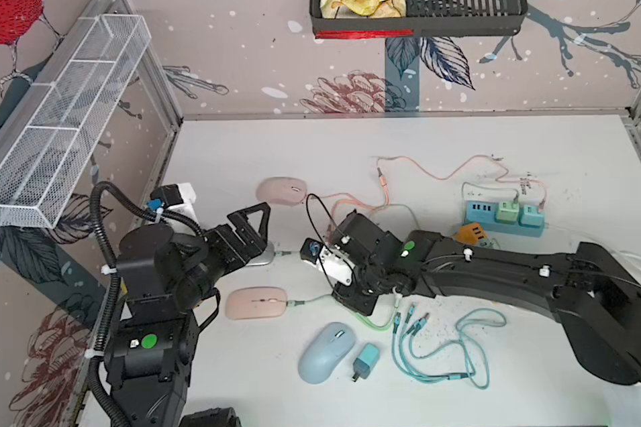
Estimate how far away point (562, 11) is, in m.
1.068
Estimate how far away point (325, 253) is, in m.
0.769
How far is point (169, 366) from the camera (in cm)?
50.0
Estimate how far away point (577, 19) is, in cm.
108.8
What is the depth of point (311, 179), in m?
1.103
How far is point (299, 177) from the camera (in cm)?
110.3
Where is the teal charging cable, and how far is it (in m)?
(450, 362), 0.851 m
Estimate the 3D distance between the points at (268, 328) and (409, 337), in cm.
25.9
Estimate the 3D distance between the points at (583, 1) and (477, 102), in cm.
33.9
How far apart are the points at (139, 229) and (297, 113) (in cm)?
73.4
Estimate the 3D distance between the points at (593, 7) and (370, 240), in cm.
75.1
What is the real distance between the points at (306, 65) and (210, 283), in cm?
67.5
